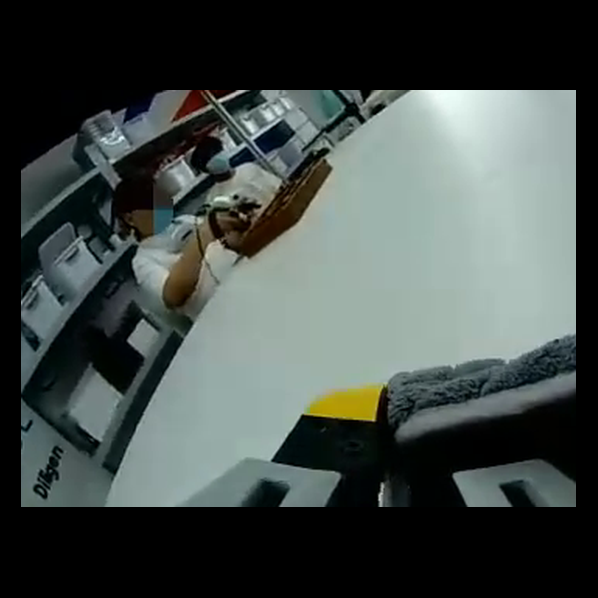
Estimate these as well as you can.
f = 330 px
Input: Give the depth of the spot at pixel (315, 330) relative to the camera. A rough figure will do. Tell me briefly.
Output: Depth: 37 centimetres.
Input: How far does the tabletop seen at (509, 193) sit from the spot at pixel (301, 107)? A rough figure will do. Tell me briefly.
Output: approx 504 centimetres
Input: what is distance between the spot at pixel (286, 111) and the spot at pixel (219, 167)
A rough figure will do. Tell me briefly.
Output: approx 273 centimetres
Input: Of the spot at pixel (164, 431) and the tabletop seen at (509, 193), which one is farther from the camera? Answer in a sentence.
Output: The spot at pixel (164, 431) is the farther one.
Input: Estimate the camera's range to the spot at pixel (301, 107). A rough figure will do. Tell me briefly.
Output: Around 445 centimetres.
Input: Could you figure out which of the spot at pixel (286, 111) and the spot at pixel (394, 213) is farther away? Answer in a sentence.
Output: The spot at pixel (286, 111) lies farther out.
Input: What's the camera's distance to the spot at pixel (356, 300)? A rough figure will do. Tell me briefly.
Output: 34 centimetres.
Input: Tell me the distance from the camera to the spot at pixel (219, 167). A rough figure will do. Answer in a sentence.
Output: Its depth is about 195 centimetres.
